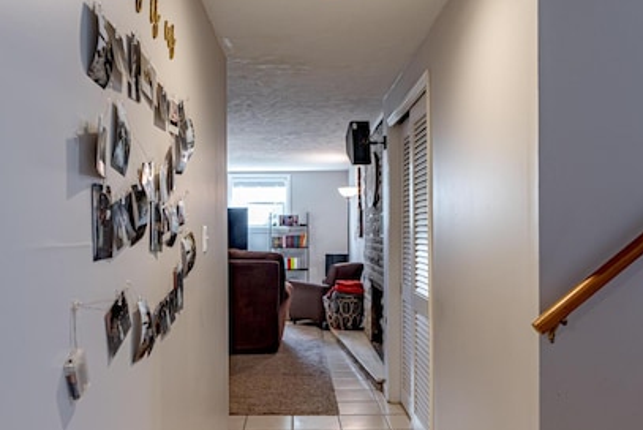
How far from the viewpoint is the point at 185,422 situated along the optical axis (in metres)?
1.79

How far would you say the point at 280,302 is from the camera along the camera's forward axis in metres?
5.37

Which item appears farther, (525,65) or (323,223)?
(323,223)

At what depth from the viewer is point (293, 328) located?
6.65m

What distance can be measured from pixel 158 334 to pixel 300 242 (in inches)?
301

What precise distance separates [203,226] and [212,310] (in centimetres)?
46

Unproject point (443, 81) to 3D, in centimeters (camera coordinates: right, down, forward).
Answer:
(55, -60, 247)

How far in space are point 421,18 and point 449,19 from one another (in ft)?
0.74

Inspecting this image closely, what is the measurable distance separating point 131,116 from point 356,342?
16.0ft

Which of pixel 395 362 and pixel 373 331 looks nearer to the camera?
pixel 395 362

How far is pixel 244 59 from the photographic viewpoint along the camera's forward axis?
311 cm

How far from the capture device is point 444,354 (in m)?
2.44

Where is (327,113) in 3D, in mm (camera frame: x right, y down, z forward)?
(46, -870, 4609)

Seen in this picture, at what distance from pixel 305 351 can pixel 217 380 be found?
288 cm

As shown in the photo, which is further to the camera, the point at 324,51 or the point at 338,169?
the point at 338,169

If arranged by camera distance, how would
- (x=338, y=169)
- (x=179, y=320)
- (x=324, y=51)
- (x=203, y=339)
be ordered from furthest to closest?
(x=338, y=169)
(x=324, y=51)
(x=203, y=339)
(x=179, y=320)

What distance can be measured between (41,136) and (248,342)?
467 centimetres

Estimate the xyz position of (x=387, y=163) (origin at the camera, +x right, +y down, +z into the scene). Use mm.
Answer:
(466, -364, 3858)

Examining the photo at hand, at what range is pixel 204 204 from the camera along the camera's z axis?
223 cm

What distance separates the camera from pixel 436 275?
2568 millimetres

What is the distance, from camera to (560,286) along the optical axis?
1458mm

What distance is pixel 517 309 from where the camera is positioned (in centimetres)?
161

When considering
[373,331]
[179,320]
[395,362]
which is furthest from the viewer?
[373,331]
